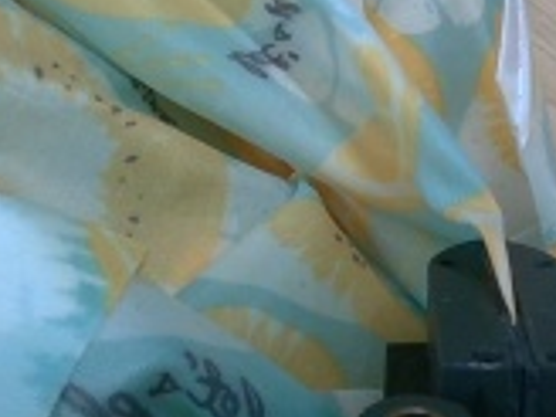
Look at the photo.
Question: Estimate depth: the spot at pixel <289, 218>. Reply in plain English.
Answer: The spot at pixel <289, 218> sits about 4 inches away.

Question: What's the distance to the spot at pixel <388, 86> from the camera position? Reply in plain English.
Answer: Roughly 4 inches from the viewpoint.

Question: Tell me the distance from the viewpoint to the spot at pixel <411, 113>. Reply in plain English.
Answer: Estimated at 4 inches.

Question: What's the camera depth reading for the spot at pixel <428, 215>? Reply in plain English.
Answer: Its depth is about 4 inches.

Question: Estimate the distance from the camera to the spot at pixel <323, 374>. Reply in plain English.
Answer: Somewhere near 4 inches.

